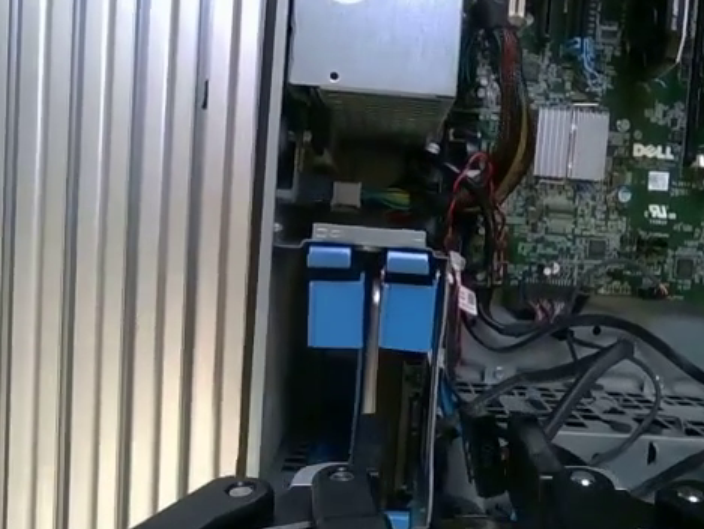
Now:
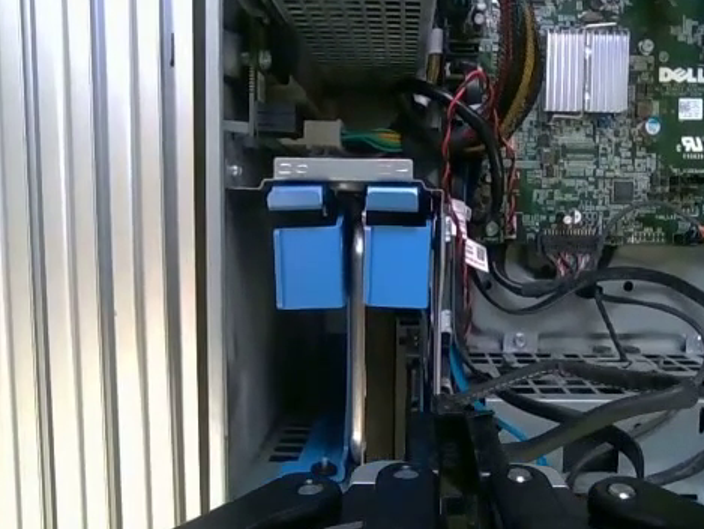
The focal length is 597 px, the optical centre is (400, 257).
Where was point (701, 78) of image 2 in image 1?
[669, 155]
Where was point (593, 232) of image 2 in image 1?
[569, 282]
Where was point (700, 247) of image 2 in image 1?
[660, 301]
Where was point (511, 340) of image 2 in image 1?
[491, 372]
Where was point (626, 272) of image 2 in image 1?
[596, 319]
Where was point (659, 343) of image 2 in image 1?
[621, 382]
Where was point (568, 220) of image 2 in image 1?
[547, 271]
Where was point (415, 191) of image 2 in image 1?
[426, 257]
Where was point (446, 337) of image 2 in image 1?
[440, 372]
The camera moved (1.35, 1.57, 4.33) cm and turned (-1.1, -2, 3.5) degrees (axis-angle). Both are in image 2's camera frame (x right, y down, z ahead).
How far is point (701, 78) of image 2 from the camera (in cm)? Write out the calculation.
Match in image 1: (669, 155)
Lens distortion: small
Corrected for the turn = (669, 155) rotated by (1.1, 2, -3.5) degrees = (688, 124)
Parallax in y = 124 − 78 = 46 px
Pixels from centre = 124 − 257 = -133 px
Depth = (focal length × move down − pixels from centre × move ahead) / parallax = (597 × 1.57 − (-133) × 4.33) / 46 = (937.29 − (-575.89)) / 46 = 1513.18 / 46 = 32.9 cm
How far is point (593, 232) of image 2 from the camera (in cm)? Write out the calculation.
Match in image 1: (569, 282)
Lens distortion: small
Corrected for the turn = (569, 282) rotated by (1.1, 2, -3.5) degrees = (593, 260)
Parallax in y = 260 − 232 = 28 px
Pixels from centre = 260 − 257 = 3 px
Depth = (focal length × move down − pixels from centre × move ahead) / parallax = (597 × 1.57 − 3 × 4.33) / 28 = (937.29 − 12.99) / 28 = 924.3 / 28 = 33.0 cm
